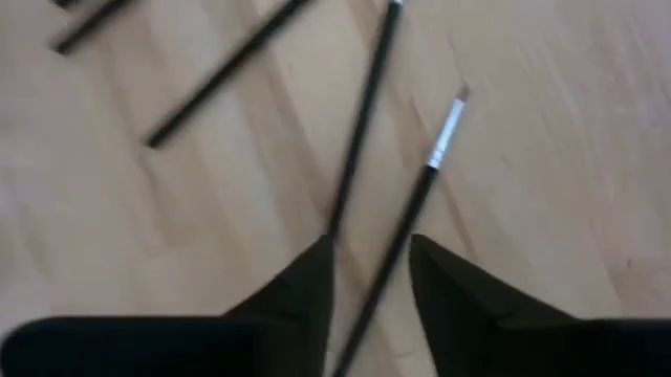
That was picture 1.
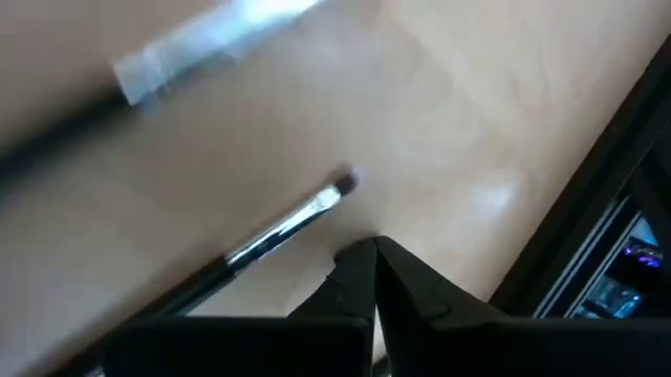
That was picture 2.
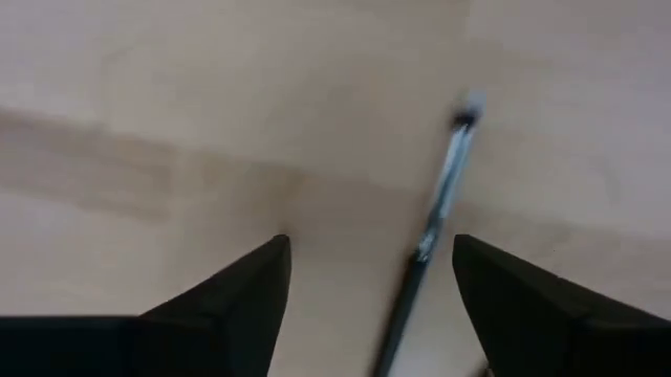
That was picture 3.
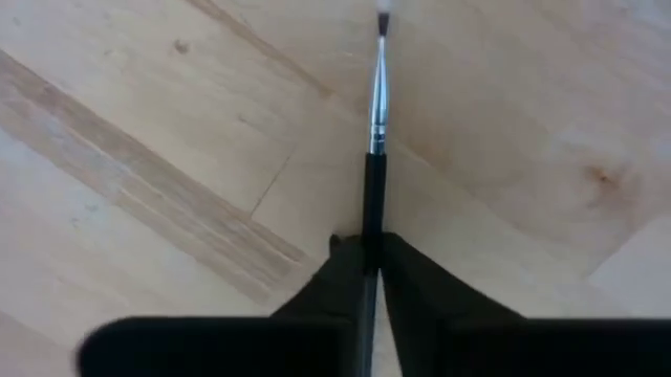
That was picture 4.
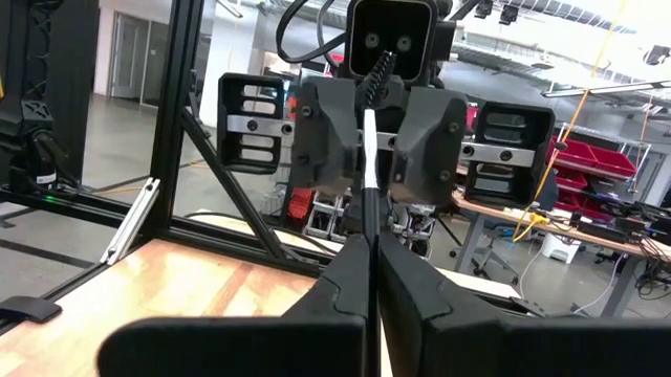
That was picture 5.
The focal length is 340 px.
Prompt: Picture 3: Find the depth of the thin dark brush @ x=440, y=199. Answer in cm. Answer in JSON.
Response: {"value_cm": 11.7}

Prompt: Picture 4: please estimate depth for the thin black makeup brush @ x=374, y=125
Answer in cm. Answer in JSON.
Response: {"value_cm": 9.4}

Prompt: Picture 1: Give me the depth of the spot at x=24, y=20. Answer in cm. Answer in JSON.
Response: {"value_cm": 15.8}

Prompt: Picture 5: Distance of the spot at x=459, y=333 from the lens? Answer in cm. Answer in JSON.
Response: {"value_cm": 4.7}

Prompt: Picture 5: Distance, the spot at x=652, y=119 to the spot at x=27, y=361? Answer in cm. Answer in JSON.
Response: {"value_cm": 606.6}

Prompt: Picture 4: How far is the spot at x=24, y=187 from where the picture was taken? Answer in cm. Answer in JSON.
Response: {"value_cm": 10.3}

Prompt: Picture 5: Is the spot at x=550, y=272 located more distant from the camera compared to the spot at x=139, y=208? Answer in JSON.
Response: {"value": true}

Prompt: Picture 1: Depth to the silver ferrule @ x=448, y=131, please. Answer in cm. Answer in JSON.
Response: {"value_cm": 14.0}

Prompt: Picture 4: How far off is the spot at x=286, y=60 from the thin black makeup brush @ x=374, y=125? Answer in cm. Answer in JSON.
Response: {"value_cm": 2.9}

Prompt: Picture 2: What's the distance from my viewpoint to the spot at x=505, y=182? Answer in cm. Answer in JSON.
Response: {"value_cm": 14.0}

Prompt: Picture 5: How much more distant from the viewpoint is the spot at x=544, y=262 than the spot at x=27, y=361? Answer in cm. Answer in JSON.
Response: {"value_cm": 343.9}

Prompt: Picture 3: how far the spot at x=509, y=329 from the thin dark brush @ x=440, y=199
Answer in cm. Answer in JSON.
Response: {"value_cm": 5.0}

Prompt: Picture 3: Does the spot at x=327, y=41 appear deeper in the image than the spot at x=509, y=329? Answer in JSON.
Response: {"value": true}

